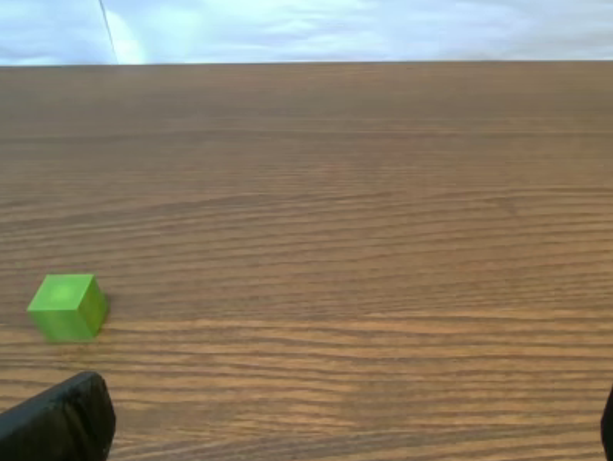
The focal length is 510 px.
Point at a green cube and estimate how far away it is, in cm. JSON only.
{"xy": [68, 307], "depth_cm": 26.6}
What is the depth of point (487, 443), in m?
0.23
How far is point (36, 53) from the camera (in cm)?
56.5
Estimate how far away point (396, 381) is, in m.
0.26
